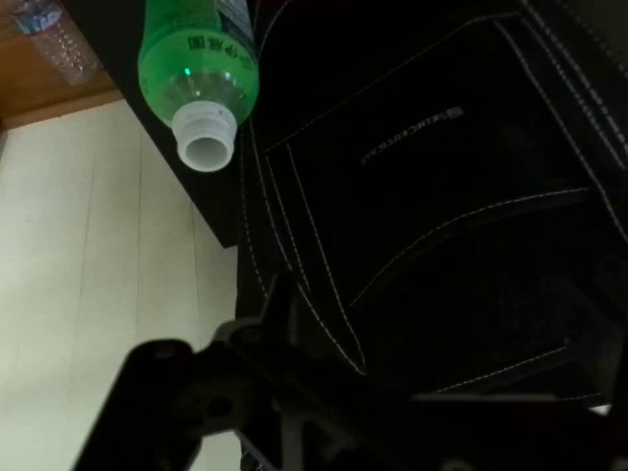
Question: Pixel 403,390 or pixel 223,214: which one is nearer the camera?
Answer: Pixel 403,390

Question: So how far is pixel 259,178 from pixel 403,390?
Answer: 0.230 meters

Question: Of the two, pixel 241,399 and pixel 141,99, which is closest to the camera?
Answer: Pixel 241,399

Question: depth from camera for pixel 136,52
Answer: 0.407 meters

